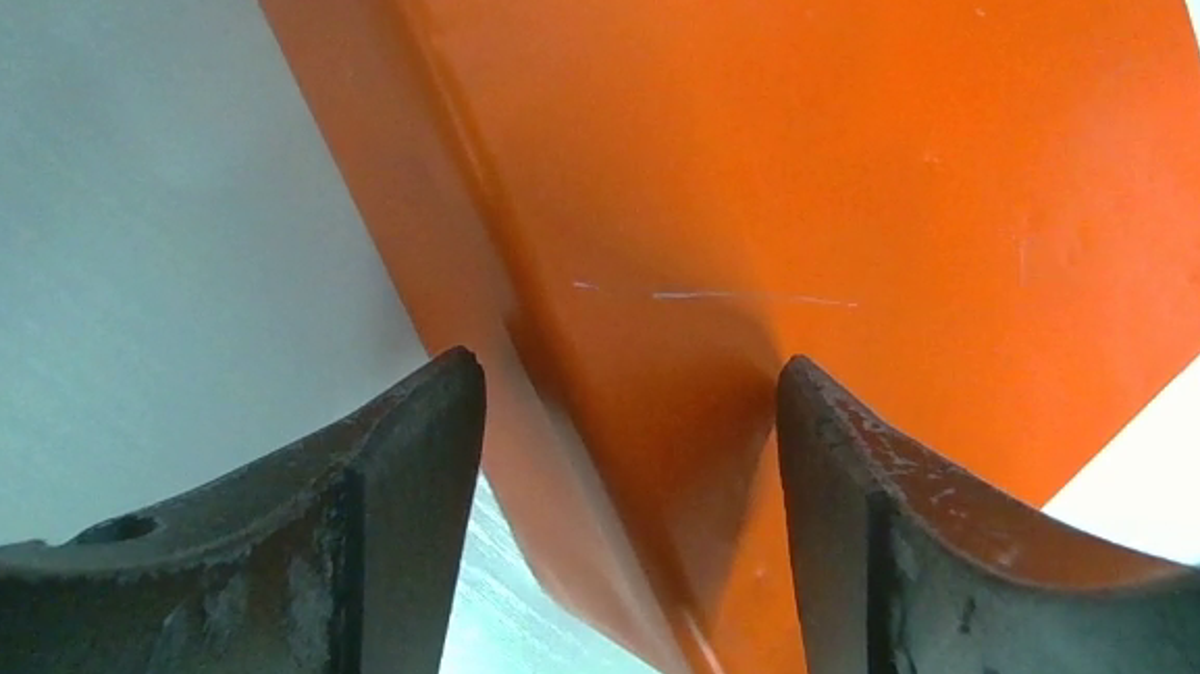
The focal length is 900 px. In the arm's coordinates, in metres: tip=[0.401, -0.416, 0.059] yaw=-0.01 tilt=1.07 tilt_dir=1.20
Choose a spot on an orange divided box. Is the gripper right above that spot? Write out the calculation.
Orange divided box: pixel (728, 15)
Spot straight below the gripper: (626, 364)
Gap right in the picture ≈ 0.003 m
Gap up in the picture ≈ 0.054 m
Picture right, in the arm's axes = (cos(yaw), sin(yaw)) = (cos(-0.01), sin(-0.01)) = (1.000, -0.010)
Picture up, in the arm's axes = (-sin(yaw), cos(yaw)) = (0.010, 1.000)
Move = gap right × picture right + gap up × picture up = 0.003 × (1.000, -0.010) + 0.054 × (0.010, 1.000) = (0.004, 0.054) m
Goal = tip + move = (0.401, -0.416) + (0.004, 0.054) = (0.405, -0.362) m
Distance to move = √(0.004² + 0.054²) = 0.054 m
Lined up (within 0.02 m)? 0.054 ≥ 0.02, so no
